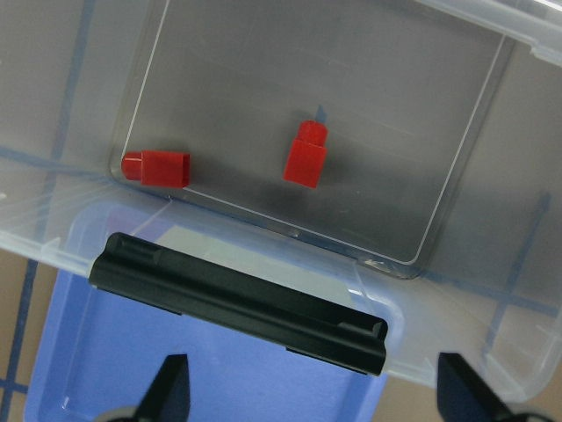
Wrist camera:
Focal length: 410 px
**What's the camera depth reading for the spot at (x=429, y=347), in cm? Number only.**
26.7

**How far from the camera would you say the spot at (x=144, y=288) is, in cm? Number only.**
23.5

**How far does the spot at (x=342, y=374) lie from the point of view of this shot, in cm? Number only.**
43.0

**How far away from the viewer does the spot at (x=470, y=173) sit, in cm? Number only.**
40.0

